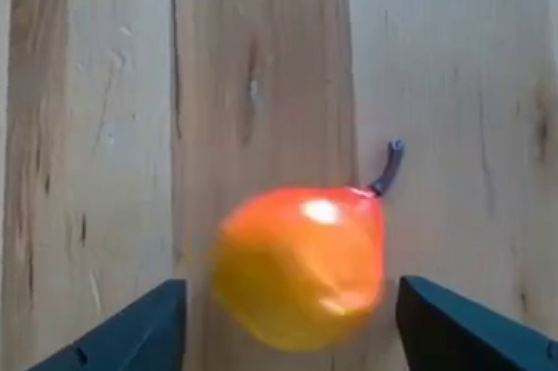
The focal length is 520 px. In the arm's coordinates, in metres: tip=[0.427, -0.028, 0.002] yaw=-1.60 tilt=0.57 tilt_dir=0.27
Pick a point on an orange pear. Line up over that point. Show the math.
Orange pear: pixel (300, 266)
Spot straight below the gripper: (302, 293)
Error right in the image ≈ 0.001 m
Error up in the image ≈ 0.004 m
Image right, in the arm's axes = (cos(yaw), sin(yaw)) = (cos(-1.60), sin(-1.60)) = (-0.029, -1.000)
Image up, in the arm's axes = (-sin(yaw), cos(yaw)) = (1.000, -0.029)
Move = error right × image right + error up × image up = 0.001 × (-0.029, -1.000) + 0.004 × (1.000, -0.029) = (0.004, -0.001) m
Target = tip + move = (0.427, -0.028) + (0.004, -0.001) = (0.431, -0.029) m
Length of the move = √(0.004² + (-0.001)²) = 0.004 m
Lined up already (within 0.02 m)? 0.004 < 0.02, so yes
